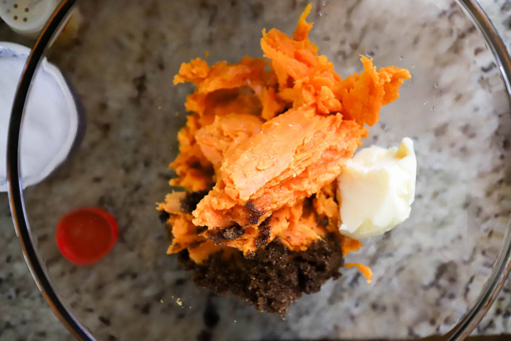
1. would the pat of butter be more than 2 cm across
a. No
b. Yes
b. Yes
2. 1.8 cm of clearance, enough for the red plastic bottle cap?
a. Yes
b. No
b. No
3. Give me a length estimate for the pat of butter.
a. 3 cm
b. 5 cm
b. 5 cm
